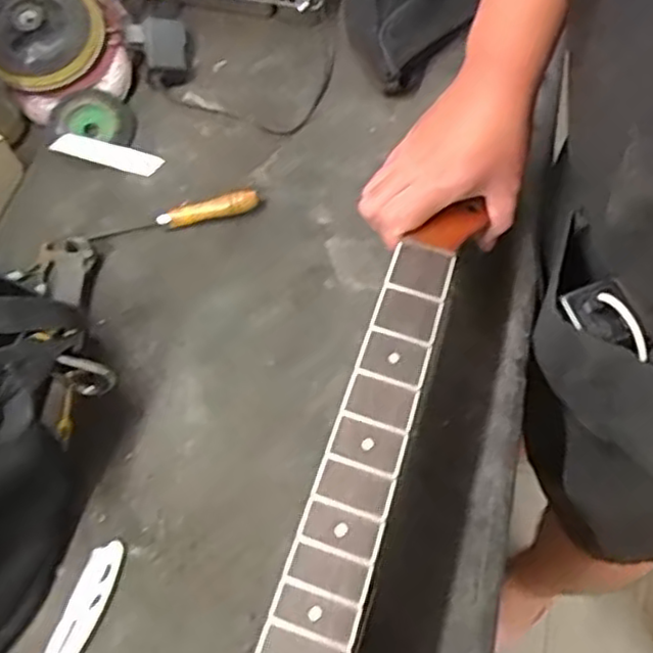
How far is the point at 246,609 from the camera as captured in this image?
0.550 m

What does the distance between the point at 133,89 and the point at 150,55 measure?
3.9 centimetres

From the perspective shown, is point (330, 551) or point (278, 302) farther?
point (278, 302)

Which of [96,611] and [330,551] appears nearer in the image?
[330,551]

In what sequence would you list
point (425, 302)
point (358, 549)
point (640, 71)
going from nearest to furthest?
point (640, 71)
point (358, 549)
point (425, 302)

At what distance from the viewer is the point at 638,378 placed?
0.485 m

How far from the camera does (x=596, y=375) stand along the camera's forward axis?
0.517 metres

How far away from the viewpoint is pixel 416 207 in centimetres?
52.5

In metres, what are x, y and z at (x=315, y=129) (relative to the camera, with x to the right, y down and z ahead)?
(-0.011, -0.195, 0.682)

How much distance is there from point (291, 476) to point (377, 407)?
0.122 m

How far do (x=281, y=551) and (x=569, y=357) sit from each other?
10.15 inches

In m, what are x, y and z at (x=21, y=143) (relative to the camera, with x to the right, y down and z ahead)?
(-0.300, -0.181, 0.687)

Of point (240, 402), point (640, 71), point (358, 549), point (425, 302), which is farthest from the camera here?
point (240, 402)

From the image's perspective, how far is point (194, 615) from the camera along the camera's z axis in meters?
0.550

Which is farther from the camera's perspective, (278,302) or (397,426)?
(278,302)

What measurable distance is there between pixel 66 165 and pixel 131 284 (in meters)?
0.149

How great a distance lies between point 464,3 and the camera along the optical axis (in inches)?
26.88

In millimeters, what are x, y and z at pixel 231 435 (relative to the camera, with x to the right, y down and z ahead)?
(-77, 86, 595)

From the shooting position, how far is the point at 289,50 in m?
0.719

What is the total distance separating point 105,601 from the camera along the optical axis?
0.550 meters

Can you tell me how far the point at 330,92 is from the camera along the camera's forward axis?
27.31 inches

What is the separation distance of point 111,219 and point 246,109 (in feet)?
0.564

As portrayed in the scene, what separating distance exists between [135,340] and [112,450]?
0.092 meters
